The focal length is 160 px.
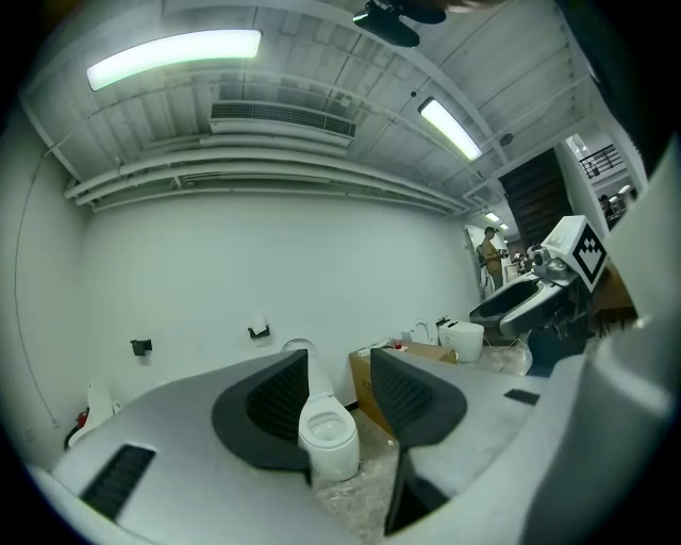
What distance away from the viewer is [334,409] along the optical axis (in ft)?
3.176

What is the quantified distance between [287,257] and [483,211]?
5.018 m

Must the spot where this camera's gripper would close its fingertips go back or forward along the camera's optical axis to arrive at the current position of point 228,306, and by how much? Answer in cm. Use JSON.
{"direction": "forward", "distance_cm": 113.4}

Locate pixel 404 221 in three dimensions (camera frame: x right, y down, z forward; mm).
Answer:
(1066, -852, 2460)

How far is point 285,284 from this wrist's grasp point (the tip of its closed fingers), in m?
1.480

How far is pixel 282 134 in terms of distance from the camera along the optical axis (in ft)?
3.766

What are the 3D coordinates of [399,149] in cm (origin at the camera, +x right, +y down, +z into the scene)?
(80.9, -168.4, 178.4)

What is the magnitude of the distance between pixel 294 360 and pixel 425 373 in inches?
3.23

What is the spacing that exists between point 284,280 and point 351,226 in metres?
1.057

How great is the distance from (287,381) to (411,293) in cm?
231.3

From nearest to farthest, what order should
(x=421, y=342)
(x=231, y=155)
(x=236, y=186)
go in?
1. (x=231, y=155)
2. (x=236, y=186)
3. (x=421, y=342)

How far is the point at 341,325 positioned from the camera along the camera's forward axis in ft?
5.338

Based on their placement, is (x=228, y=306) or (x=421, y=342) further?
(x=421, y=342)

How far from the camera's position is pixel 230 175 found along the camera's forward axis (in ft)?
4.367

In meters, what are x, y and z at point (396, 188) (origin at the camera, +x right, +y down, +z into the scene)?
(0.805, -1.210, 2.064)

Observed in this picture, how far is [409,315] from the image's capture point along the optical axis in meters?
2.039

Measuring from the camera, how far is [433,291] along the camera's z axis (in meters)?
2.389

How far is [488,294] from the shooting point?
325.6 cm

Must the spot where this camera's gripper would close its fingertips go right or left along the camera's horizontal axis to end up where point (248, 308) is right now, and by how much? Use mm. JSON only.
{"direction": "left", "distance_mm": 825}

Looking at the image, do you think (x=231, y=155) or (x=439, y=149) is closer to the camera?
(x=231, y=155)

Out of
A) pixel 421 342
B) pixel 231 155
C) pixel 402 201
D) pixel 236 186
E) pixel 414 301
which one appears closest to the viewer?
pixel 231 155

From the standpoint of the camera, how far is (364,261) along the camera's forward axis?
191.9 cm

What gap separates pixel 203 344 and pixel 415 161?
11.219ft

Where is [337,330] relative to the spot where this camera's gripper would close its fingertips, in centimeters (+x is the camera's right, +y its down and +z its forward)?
(-2.7, 53.1, 149.4)

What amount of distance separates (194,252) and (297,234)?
103.6 centimetres

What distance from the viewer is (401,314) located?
1.990m

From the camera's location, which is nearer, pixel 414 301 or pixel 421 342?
pixel 421 342
